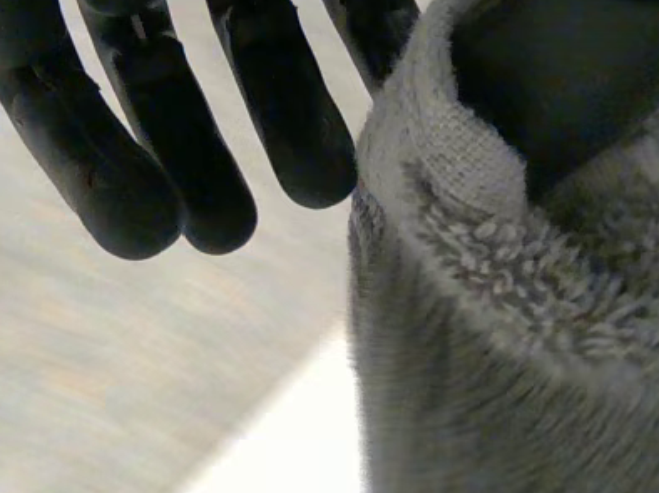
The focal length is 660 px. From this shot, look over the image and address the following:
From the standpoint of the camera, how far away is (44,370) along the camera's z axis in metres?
0.537

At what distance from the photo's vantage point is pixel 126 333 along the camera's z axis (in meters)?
0.552

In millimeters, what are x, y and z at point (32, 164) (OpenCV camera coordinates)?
(-238, -66, 521)

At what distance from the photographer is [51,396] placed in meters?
0.540

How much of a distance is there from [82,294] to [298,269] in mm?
184

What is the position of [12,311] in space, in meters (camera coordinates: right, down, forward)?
(-0.258, 0.053, 0.527)

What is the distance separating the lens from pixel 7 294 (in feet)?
1.722

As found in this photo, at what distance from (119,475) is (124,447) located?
2.6 cm

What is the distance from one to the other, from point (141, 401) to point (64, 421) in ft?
0.212

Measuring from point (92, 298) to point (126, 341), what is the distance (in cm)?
4.6

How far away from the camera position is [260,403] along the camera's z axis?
0.586 meters

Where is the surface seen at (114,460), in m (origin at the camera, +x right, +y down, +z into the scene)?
(-0.185, 0.185, 0.558)

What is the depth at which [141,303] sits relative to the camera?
55.3cm

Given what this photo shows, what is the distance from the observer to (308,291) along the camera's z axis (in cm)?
58.9

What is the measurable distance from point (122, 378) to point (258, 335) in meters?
0.121

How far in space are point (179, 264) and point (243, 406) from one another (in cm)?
14.0

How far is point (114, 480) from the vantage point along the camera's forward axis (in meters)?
0.559

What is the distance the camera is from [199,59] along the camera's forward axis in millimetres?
547
